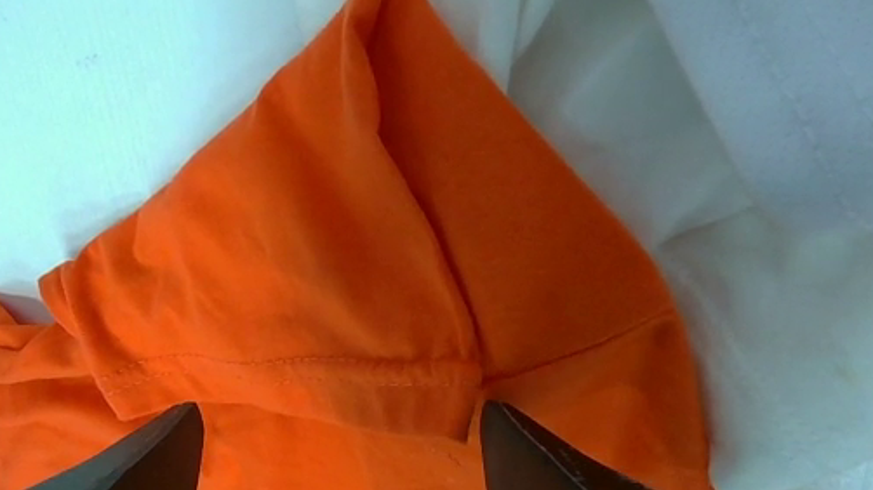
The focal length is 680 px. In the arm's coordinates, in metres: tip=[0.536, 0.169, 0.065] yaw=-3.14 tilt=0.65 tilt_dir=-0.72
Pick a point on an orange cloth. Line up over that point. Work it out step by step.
Orange cloth: pixel (379, 259)
Where the gripper would land: (374, 384)
Offset right in the image ≈ -0.003 m
Offset up in the image ≈ 0.029 m
Image right, in the arm's axes = (cos(yaw), sin(yaw)) = (cos(-3.14), sin(-3.14)) = (-1.000, -0.002)
Image up, in the arm's axes = (-sin(yaw), cos(yaw)) = (0.002, -1.000)
Move = offset right × image right + offset up × image up = -0.003 × (-1.000, -0.002) + 0.029 × (0.002, -1.000) = (0.003, -0.029) m
Target = tip + move = (0.536, 0.169) + (0.003, -0.029) = (0.539, 0.140) m
Distance to move = √(0.003² + (-0.029)²) = 0.029 m
Lined up already (within 0.02 m)? 0.029 ≥ 0.02, so no
